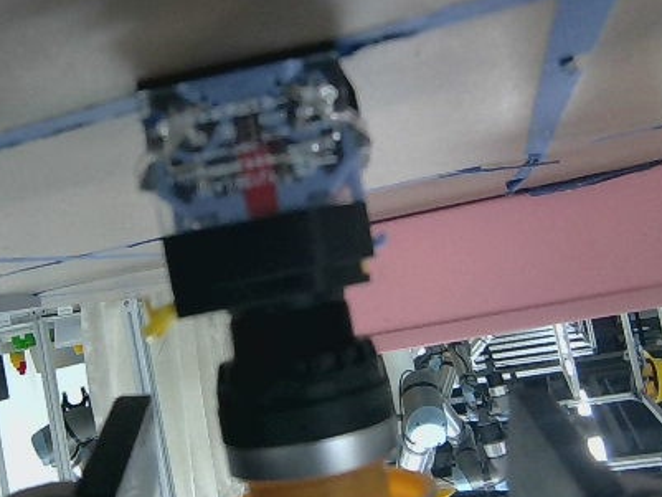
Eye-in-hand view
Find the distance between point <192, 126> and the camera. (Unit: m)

0.121 m

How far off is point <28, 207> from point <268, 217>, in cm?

13.0 cm

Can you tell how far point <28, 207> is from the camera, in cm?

22.4 cm

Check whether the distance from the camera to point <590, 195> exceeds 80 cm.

No

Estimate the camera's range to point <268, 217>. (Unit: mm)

121 mm

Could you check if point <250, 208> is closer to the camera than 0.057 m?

No

